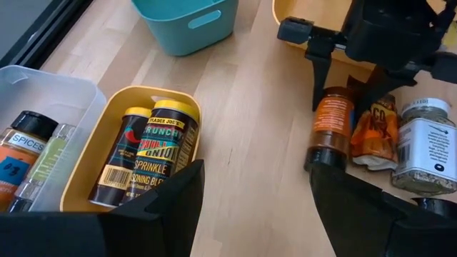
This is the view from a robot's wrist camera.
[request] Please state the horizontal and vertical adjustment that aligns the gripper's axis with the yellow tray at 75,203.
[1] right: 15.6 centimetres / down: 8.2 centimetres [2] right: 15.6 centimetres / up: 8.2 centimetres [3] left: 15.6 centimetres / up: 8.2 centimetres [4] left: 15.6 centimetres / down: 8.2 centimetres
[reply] 4
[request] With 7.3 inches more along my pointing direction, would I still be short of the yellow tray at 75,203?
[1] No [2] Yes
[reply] 1
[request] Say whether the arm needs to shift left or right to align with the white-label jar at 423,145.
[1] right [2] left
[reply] 1
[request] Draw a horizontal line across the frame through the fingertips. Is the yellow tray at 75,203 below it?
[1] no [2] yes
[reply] 2
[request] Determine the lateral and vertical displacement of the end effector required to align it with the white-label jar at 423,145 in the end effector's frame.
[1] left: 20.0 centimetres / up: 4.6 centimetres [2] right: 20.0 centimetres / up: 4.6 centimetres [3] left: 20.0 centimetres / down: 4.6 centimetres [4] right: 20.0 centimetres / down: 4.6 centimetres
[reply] 4
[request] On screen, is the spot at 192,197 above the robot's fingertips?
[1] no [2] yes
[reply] 1
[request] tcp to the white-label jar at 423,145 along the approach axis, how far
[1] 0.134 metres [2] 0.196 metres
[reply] 1
